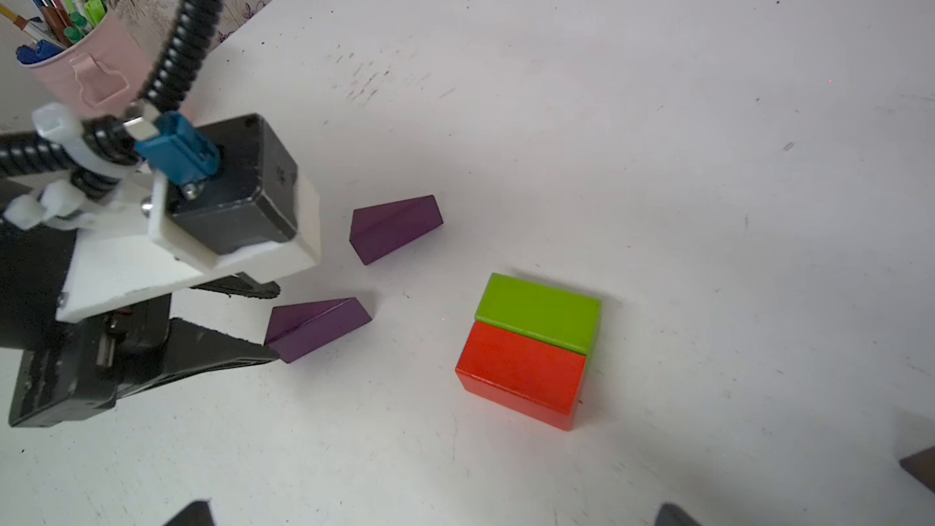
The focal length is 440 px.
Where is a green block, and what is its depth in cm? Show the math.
Location: (533, 310)
Endpoints: (484, 293), (597, 329)
Span in pixels = √((597 - 484)² + (329 - 293)²) = 119 px
Actual span ≈ 6.1 cm
Distance = focal length · actual span / span in pixels = 440 · 6.1 / 119 = 22.6 cm
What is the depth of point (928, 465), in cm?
18.1
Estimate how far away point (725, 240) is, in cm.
25.7
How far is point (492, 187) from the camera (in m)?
0.33
